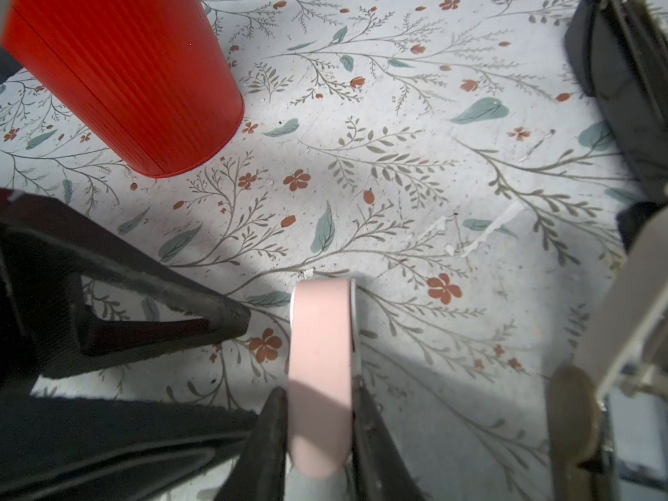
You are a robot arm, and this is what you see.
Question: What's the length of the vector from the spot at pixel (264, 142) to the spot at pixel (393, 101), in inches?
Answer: The distance of the spot at pixel (264, 142) from the spot at pixel (393, 101) is about 3.7 inches.

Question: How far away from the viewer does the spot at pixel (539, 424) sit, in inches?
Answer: The estimated depth of the spot at pixel (539, 424) from the camera is 4.2 inches.

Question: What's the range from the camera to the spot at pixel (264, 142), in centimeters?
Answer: Along the camera's viewing axis, the spot at pixel (264, 142) is 20.0 centimeters out.

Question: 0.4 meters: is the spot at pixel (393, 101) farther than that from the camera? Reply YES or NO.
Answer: NO

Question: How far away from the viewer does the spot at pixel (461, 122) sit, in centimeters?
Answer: Looking through the camera, the spot at pixel (461, 122) is about 17.7 centimeters away.

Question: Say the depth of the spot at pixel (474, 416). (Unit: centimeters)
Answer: The camera is separated from the spot at pixel (474, 416) by 11.2 centimeters.

